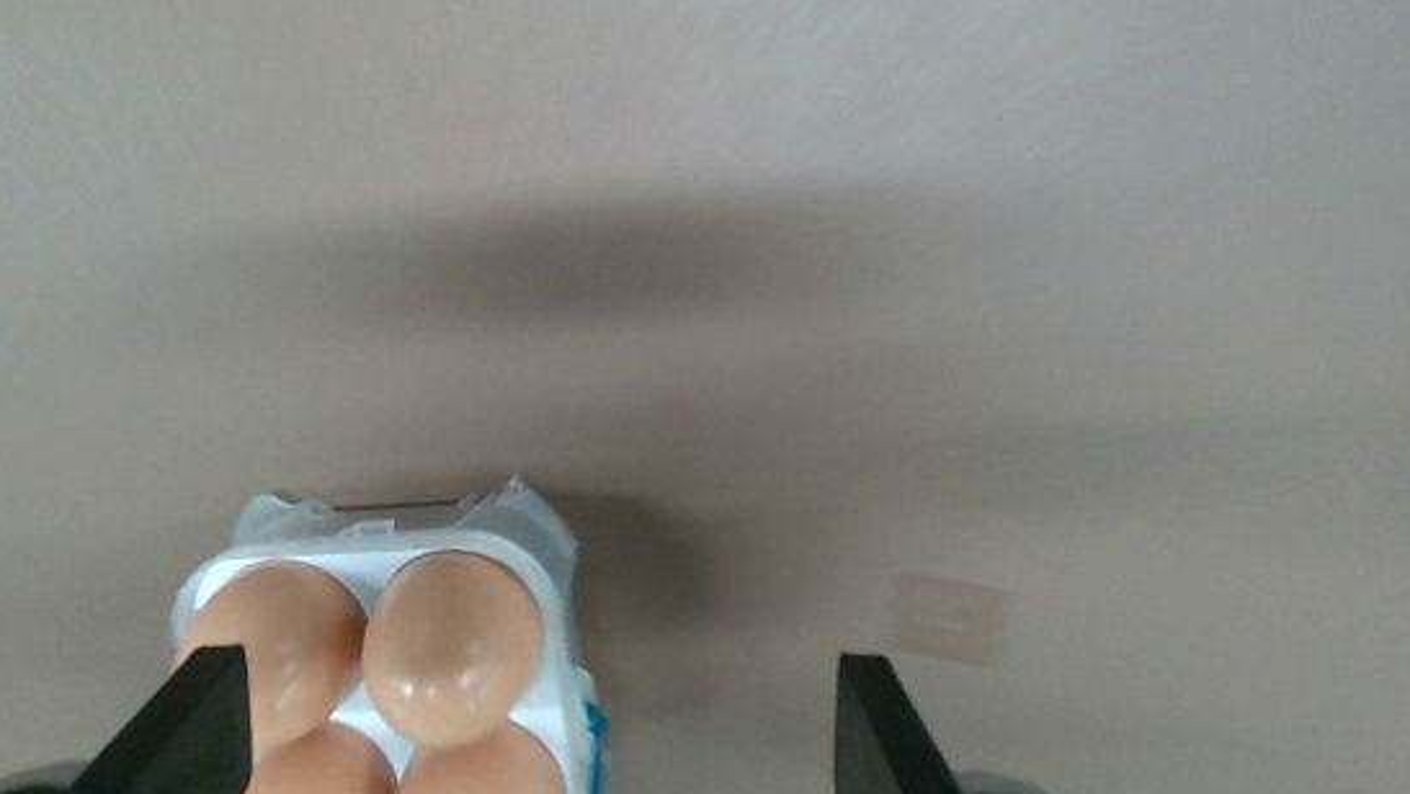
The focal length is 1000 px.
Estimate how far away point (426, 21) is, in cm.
25.9
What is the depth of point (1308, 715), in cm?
25.9
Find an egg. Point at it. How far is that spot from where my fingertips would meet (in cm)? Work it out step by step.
Where the fingertips would meet: at (551, 674), depth ≈ 16.4 cm
Egg: at (452, 640), depth ≈ 23.3 cm
Forward = object depth - fingertip depth = 23.3 - 16.4 = 6.9 cm
Right of the fingertips ≈ -2.8 cm
Down from the fingertips ≈ 1.7 cm
Distance = sqrt(forward^2 + right^2 + down^2) = sqrt(6.9^2 + (-2.8)^2 + 1.7^2) = 7.6 cm
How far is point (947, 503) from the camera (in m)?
0.26
